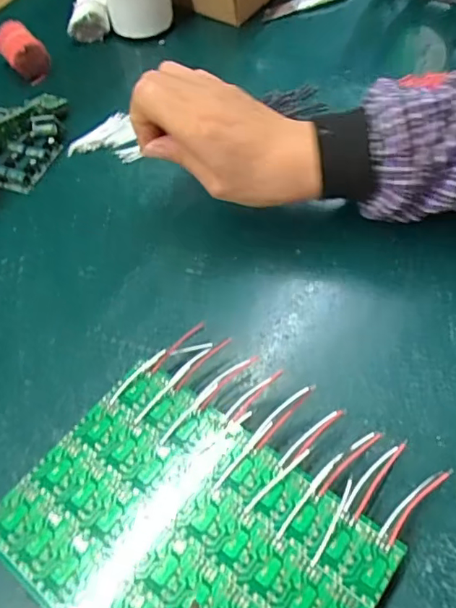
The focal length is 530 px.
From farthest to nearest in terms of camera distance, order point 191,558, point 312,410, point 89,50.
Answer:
point 89,50 → point 312,410 → point 191,558

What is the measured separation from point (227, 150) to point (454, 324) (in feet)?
0.568

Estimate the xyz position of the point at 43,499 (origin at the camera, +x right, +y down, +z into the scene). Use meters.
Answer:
(-0.092, 0.097, 0.266)

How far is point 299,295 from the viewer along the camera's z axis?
1.127ft

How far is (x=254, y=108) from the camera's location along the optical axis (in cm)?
33.2

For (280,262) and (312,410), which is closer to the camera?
(312,410)

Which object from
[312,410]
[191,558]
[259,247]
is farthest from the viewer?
[259,247]

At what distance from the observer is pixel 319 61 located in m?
0.486

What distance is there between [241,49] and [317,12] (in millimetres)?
99

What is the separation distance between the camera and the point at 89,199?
1.351 ft

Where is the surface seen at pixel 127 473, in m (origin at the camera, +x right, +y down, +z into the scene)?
(-0.051, 0.086, 0.270)

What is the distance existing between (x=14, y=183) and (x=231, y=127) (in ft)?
0.649

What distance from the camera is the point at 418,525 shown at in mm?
257

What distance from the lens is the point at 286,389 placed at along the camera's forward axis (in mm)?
302

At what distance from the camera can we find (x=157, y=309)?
1.131 ft

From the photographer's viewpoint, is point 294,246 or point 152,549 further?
point 294,246

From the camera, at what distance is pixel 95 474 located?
0.272 m

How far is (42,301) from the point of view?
355mm

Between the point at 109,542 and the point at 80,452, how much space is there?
0.159 ft

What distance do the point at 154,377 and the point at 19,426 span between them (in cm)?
8.2

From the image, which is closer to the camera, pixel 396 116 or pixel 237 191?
pixel 396 116

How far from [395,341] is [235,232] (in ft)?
0.445

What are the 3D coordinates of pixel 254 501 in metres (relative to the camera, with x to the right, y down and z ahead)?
(0.013, 0.096, 0.257)
